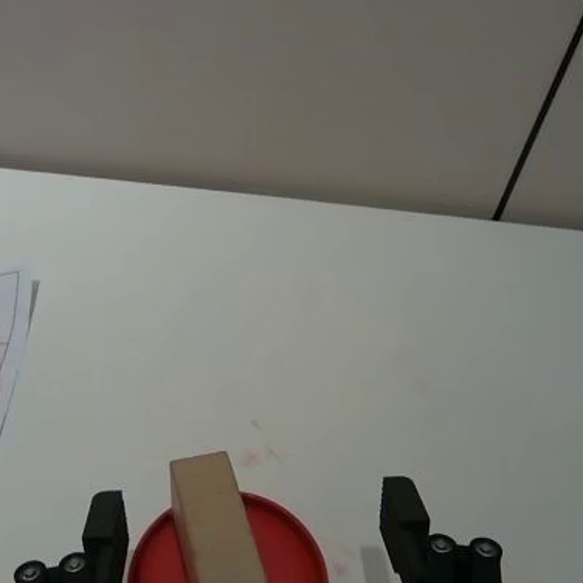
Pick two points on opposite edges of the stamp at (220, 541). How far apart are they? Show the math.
Real span ~ 1.9 cm
Endpoints: (184, 551), (252, 534)
Span in the image = sqrt((252 - 184)**2 + (551 - 534)**2) = 70 px
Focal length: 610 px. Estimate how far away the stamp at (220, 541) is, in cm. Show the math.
Distance = focal length * real span / span in the image = 610 * 1.9 / 70 = 16.6 cm
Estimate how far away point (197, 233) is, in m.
0.335
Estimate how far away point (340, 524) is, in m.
0.228
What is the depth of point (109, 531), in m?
0.158
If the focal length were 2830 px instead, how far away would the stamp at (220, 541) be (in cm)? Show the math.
Distance = focal length * real span / span in the image = 2830 * 1.9 / 70 = 76.8 cm
